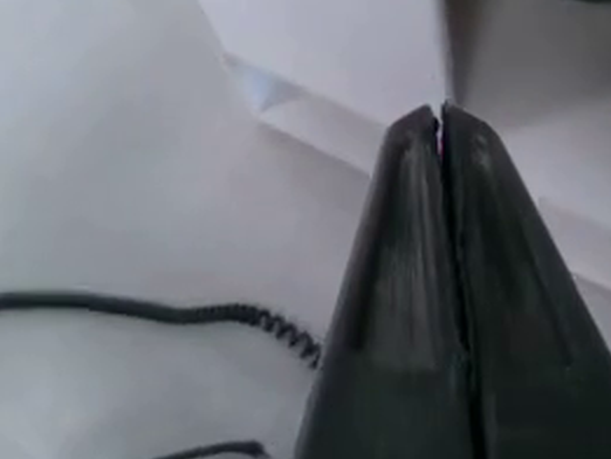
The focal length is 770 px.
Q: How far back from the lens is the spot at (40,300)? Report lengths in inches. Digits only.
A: 35.0
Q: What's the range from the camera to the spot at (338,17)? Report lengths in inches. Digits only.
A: 24.8
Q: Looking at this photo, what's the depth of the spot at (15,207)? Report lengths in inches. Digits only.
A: 37.3
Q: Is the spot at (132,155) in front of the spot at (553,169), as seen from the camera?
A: no
